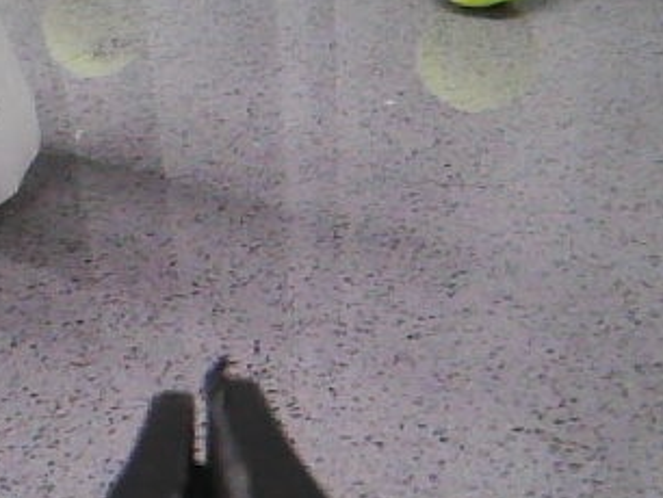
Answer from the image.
distance pixel (152, 226) to pixel (449, 211) (centimeters)	12.0
distance from pixel (241, 94) to pixel (471, 392) (centimeters)	23.1
depth reading for pixel (241, 94) (centimeters)	52.8
camera depth of pixel (449, 211) (centimeters)	44.1
range pixel (531, 3) to pixel (74, 55) (centimeters)	26.0
pixel (74, 55) distance from lens (centimeters)	56.7
pixel (408, 107) depth from viewpoint (centimeters)	51.7
